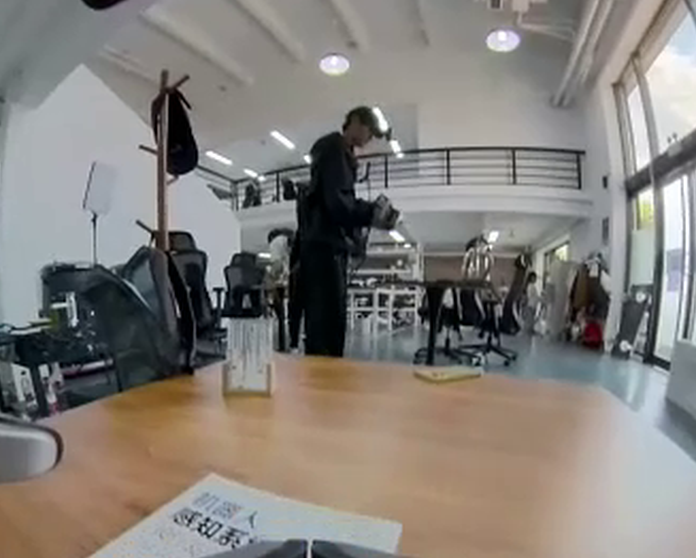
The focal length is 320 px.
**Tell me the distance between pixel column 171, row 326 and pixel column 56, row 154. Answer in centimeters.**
306.4 cm.

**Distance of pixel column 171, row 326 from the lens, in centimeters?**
79.7 cm.

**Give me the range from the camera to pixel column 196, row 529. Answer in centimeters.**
17.3 cm.

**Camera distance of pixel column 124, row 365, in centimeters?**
85.1 cm.

